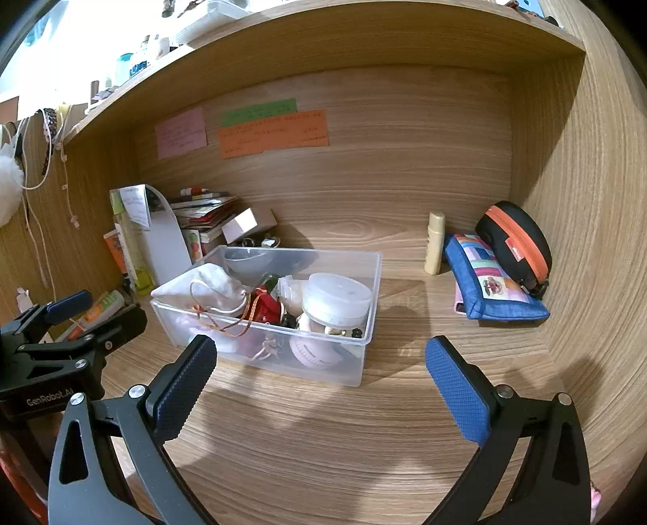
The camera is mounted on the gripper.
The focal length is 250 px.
Range to the point at (307, 342)? Give it in cm. Number only.
20.9
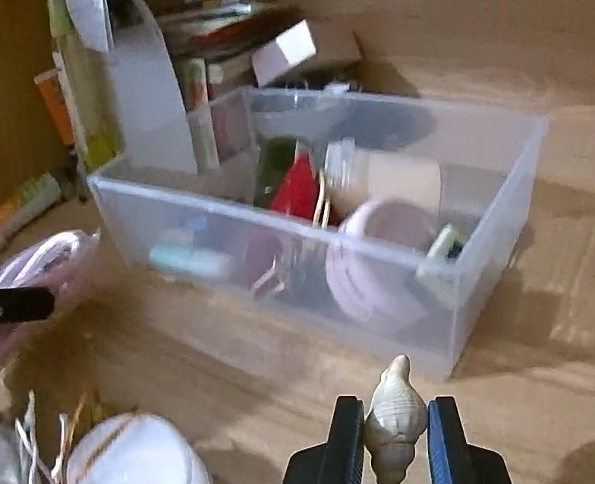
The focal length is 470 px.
Range to the point at (192, 383)? Give it in cm. Number only.
23.8
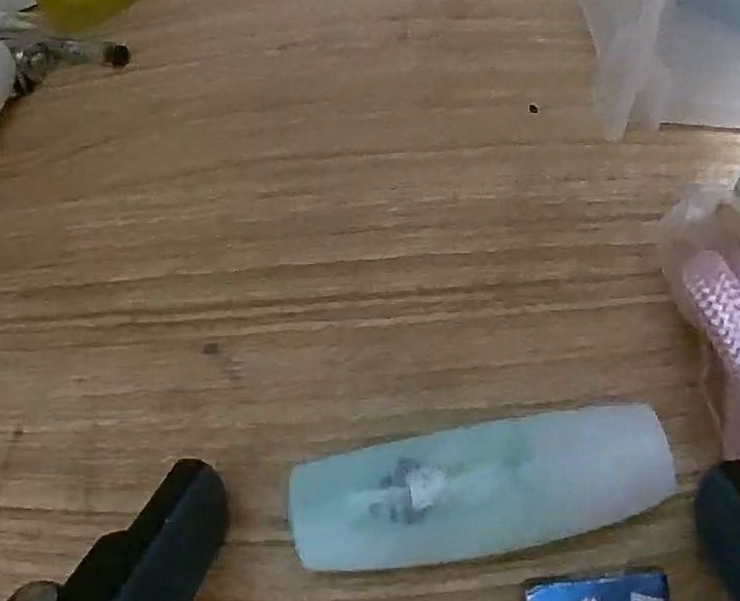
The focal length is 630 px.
Range to the point at (479, 41)? Give it in cm. Number only.
19.8
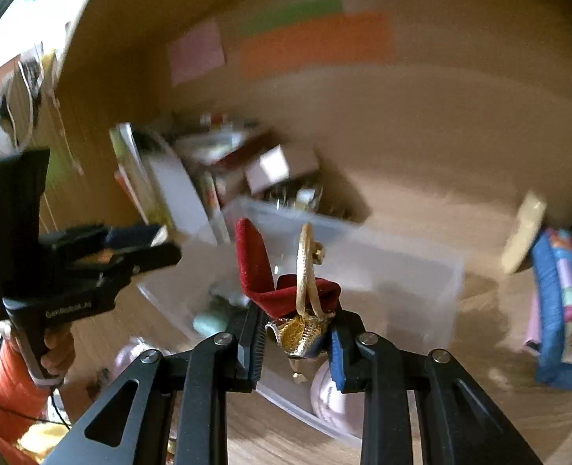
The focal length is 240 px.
Range to the point at (342, 290)? Give it in cm. Number only.
24.9
